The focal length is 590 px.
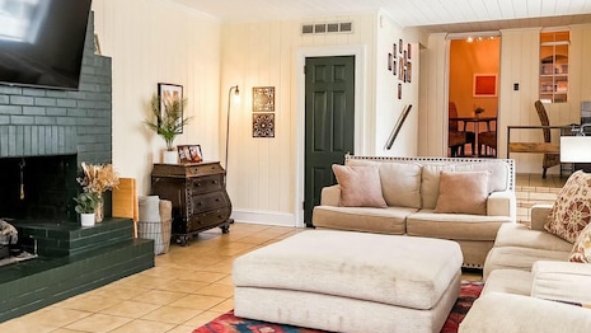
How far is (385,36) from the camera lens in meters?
7.09

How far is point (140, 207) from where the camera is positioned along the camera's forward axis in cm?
531

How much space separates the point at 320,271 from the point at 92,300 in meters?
1.74

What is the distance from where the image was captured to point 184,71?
6585 millimetres

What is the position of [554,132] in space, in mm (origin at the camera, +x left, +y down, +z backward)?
(-4062, -531, -9301)

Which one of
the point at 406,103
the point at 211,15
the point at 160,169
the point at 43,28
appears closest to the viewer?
the point at 43,28

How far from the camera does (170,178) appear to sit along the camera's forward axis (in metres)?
5.89

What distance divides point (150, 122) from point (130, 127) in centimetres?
29

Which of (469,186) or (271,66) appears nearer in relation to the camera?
(469,186)

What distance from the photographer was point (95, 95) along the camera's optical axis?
480 cm

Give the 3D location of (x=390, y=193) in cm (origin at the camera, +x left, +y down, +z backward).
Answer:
(-92, 26, -572)

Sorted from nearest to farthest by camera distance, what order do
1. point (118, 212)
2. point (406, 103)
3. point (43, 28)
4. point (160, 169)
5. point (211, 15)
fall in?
point (43, 28), point (118, 212), point (160, 169), point (211, 15), point (406, 103)

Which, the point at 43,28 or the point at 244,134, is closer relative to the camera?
the point at 43,28

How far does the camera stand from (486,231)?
478 centimetres

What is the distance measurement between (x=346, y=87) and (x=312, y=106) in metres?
0.48

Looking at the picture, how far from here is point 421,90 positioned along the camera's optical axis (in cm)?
1006

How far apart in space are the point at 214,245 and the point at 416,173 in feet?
6.96

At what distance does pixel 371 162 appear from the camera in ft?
19.4

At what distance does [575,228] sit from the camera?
3774mm

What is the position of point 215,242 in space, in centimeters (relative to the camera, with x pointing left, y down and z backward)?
(83, 79, -610)

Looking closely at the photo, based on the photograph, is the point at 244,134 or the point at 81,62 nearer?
the point at 81,62

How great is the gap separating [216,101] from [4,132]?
3.60 metres

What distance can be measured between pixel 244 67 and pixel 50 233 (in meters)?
3.67
